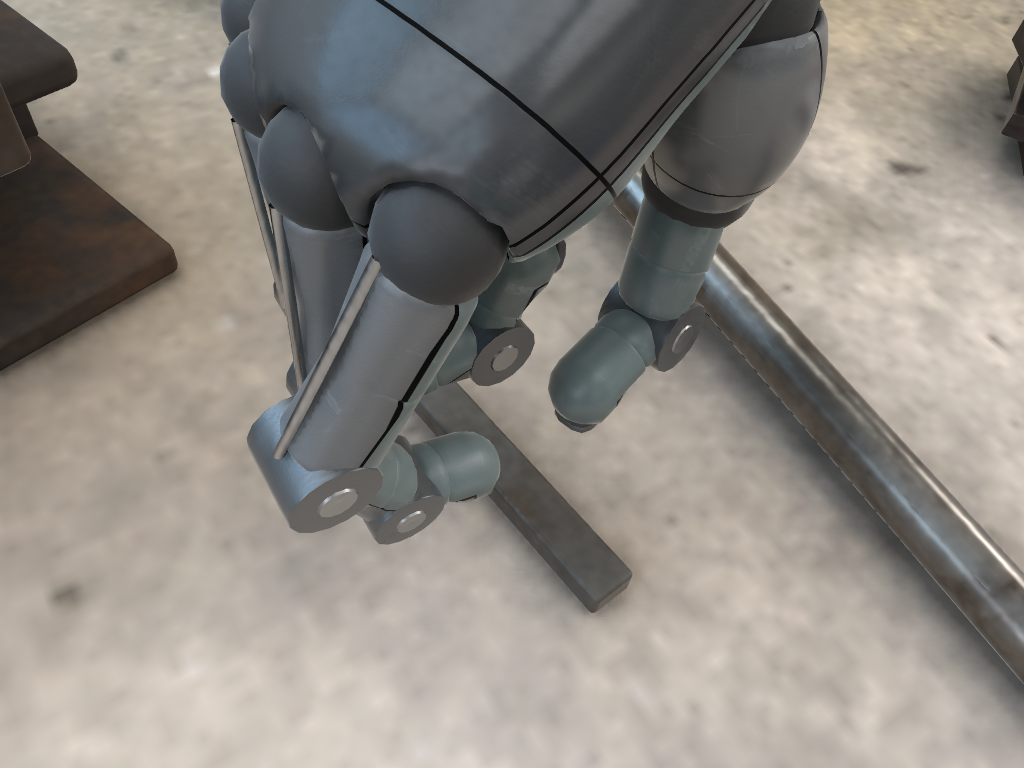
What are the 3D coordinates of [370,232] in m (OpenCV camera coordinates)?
(-0.020, -0.022, 0.122)

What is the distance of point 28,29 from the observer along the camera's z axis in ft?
0.80

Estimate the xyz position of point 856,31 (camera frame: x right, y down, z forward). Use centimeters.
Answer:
(17.6, -18.0, 42.9)

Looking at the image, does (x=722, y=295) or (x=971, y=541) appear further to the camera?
(x=722, y=295)

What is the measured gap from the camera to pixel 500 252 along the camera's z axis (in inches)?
4.78

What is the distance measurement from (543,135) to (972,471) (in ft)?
0.70

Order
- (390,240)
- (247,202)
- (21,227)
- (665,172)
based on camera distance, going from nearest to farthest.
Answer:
(390,240), (665,172), (21,227), (247,202)

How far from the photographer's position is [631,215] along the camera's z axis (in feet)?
0.99

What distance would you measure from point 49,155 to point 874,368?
0.30 m

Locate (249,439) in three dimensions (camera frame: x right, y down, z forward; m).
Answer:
(-0.048, 0.010, 0.153)

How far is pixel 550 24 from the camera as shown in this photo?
0.11 m

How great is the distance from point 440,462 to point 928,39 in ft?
1.28

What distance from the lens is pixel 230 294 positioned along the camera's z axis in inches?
11.06

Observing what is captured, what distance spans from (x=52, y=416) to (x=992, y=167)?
378mm

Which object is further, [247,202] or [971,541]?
[247,202]

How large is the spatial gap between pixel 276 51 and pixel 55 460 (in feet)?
0.53

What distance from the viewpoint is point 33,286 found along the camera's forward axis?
0.26 m

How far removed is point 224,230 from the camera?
299 millimetres

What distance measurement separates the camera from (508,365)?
191 mm

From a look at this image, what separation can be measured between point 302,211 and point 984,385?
0.25 metres

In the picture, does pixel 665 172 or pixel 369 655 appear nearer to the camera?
pixel 665 172

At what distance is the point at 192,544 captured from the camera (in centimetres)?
22.5

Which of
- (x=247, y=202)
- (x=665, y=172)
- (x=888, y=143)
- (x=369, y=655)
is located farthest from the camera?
(x=888, y=143)
